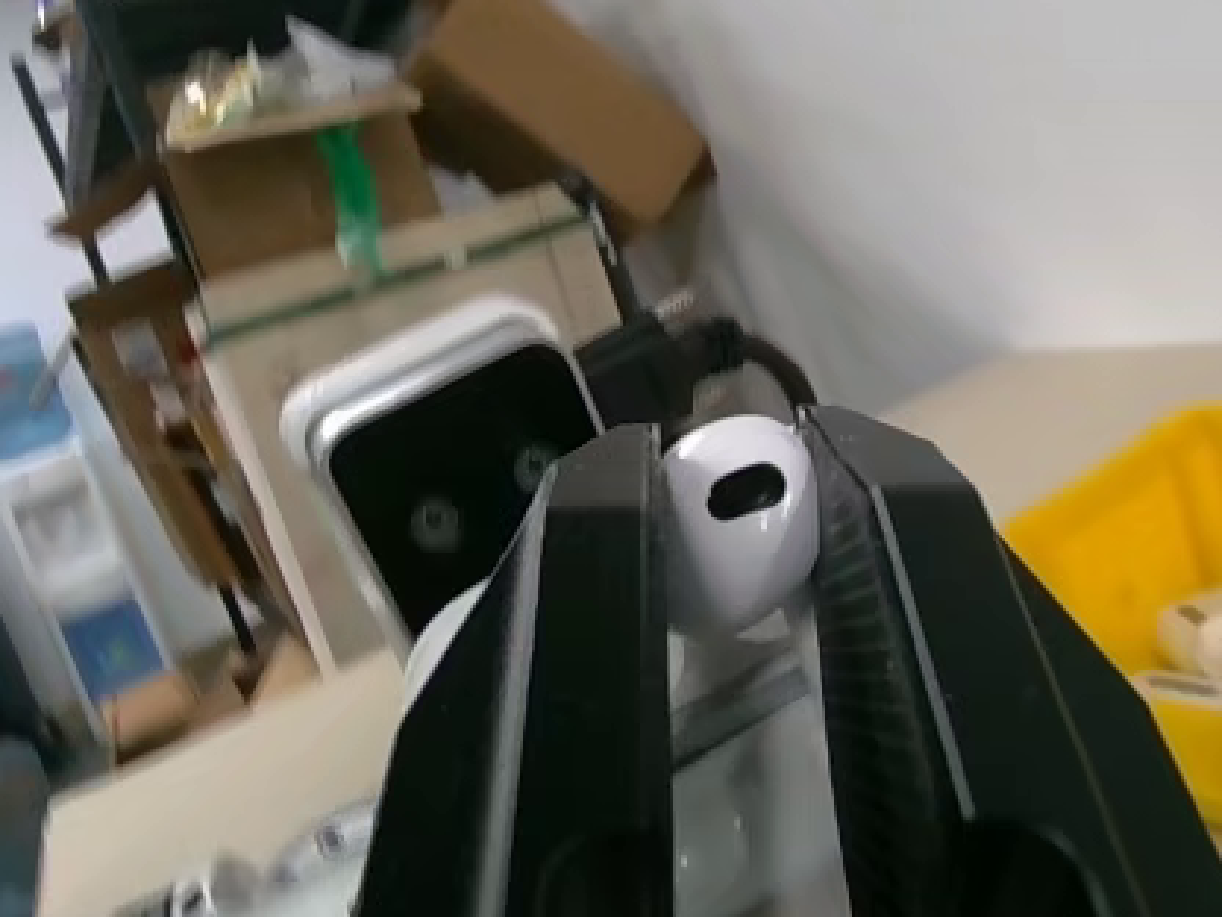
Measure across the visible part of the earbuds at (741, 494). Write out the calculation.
Actual size ≈ 1.7 cm
Opposite edges: (738, 419), (747, 627)
Apparent size = sqrt((747 - 738)^2 + (627 - 419)^2) = 208 px
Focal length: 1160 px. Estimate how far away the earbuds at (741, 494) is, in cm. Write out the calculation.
Depth = focal length * actual size / apparent size = 1160 * 1.7 / 208 = 9.5 cm
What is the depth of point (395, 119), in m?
1.083
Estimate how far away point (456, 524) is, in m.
0.178
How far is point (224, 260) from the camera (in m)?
1.036
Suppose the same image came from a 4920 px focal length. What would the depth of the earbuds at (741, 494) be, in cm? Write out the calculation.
Depth = focal length * actual size / apparent size = 4920 * 1.7 / 208 = 40.2 cm
